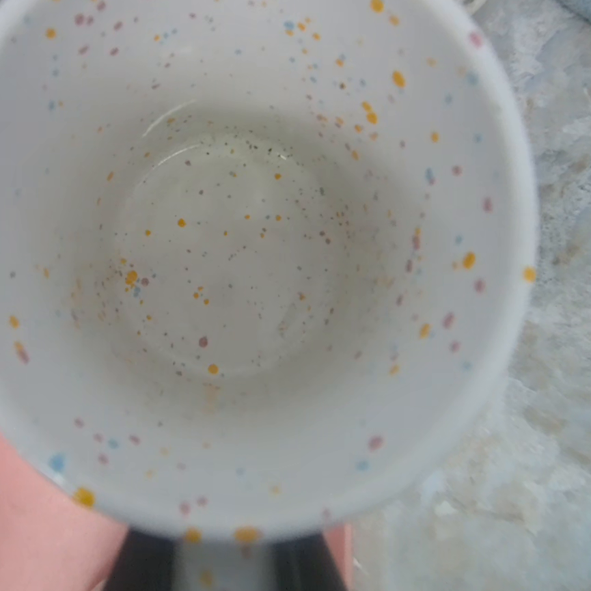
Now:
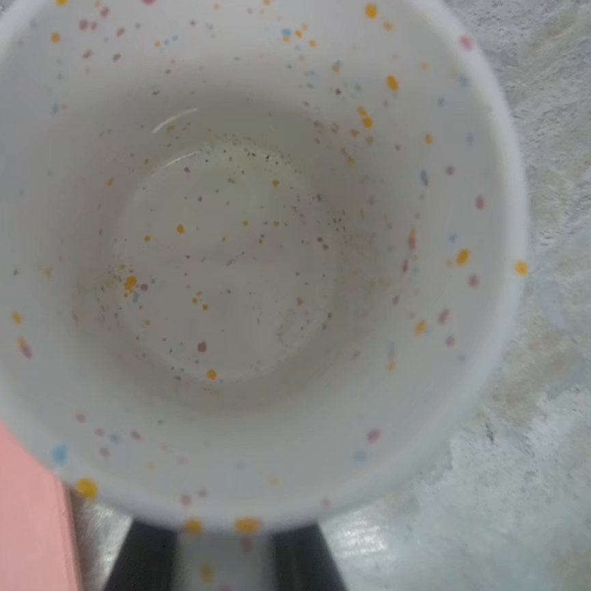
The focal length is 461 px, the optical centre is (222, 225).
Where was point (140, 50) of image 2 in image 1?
moved
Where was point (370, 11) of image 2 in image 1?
moved
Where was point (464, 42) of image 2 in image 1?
moved
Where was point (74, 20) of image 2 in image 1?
moved
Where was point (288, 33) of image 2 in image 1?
moved
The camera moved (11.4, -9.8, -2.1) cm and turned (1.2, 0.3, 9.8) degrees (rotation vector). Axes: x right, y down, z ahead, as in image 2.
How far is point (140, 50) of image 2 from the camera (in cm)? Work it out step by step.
In image 1: it moved, so can't triangulate
Estimated depth ≈ 9.2 cm
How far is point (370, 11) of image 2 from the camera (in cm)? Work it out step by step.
In image 1: it moved, so can't triangulate
Estimated depth ≈ 7.8 cm
